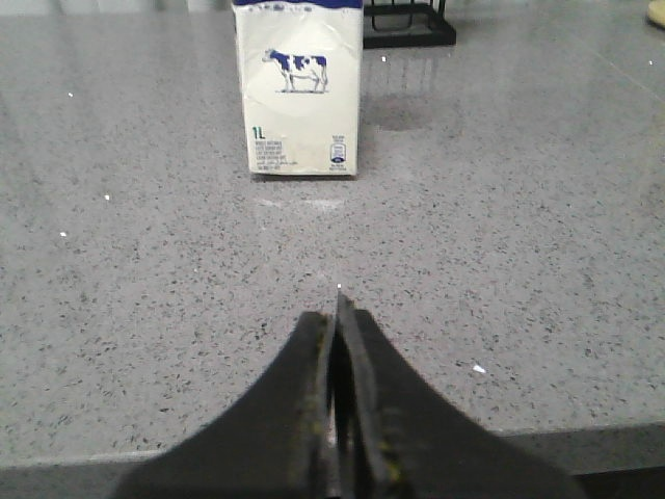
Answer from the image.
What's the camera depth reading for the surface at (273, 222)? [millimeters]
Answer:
319
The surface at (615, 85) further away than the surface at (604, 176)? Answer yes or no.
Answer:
Yes.
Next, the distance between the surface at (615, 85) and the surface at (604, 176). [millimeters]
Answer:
176
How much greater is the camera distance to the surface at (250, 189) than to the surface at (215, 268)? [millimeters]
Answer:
63
